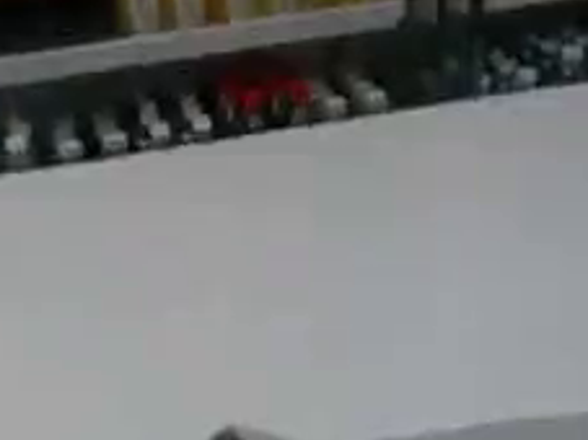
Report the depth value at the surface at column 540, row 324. Approximately 0.36 m.
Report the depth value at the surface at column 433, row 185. Approximately 0.50 m.
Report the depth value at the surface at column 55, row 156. Approximately 1.35 m.
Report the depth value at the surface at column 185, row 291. Approximately 0.40 m.
